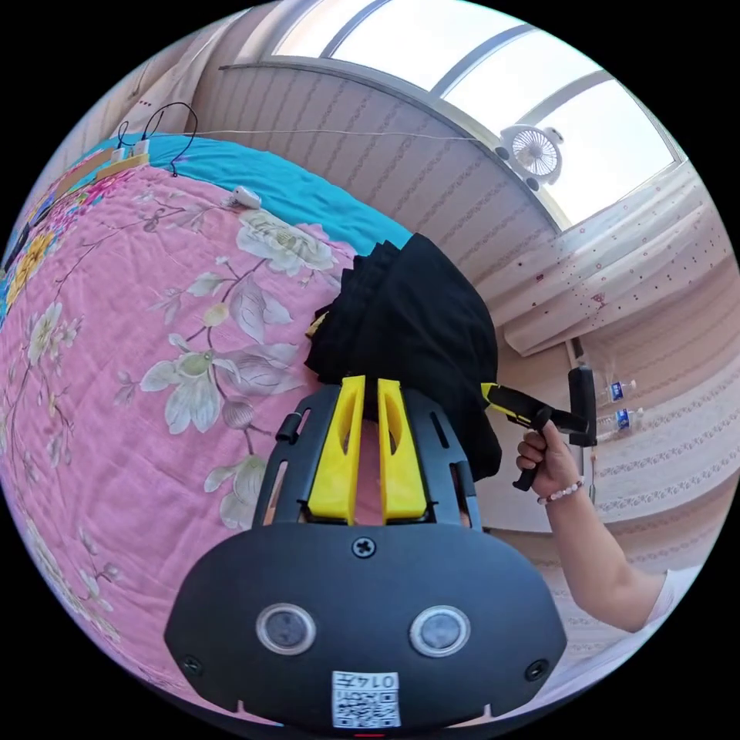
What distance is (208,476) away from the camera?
0.583ft

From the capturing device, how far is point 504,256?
0.960 meters

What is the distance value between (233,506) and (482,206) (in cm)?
136.0

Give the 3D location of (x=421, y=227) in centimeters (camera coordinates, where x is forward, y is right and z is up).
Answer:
(99.7, 26.5, 81.6)

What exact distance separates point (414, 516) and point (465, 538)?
0.019 m

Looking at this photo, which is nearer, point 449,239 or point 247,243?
point 247,243

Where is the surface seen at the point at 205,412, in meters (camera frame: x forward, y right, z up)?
(0.197, -0.186, -0.038)

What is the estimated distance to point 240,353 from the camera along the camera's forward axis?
23.6 cm

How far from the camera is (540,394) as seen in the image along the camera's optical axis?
1019 mm

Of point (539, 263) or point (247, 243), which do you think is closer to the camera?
point (247, 243)

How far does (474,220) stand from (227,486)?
1342 millimetres

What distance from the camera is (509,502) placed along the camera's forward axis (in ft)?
2.920

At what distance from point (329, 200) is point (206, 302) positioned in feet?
1.301

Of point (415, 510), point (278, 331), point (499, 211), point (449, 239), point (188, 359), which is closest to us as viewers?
point (415, 510)

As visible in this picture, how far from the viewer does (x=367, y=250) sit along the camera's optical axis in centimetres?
41.8

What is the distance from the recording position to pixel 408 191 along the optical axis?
2.766 feet

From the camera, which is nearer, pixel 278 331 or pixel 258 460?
pixel 258 460

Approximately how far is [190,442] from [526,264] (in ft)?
4.371

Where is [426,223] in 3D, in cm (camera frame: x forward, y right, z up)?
(97.2, 29.0, 82.6)

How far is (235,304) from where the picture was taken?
0.822 feet

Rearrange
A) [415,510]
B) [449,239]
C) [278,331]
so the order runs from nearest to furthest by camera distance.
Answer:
1. [415,510]
2. [278,331]
3. [449,239]

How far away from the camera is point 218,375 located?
21.6 cm

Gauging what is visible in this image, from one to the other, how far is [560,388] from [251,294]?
136.8cm
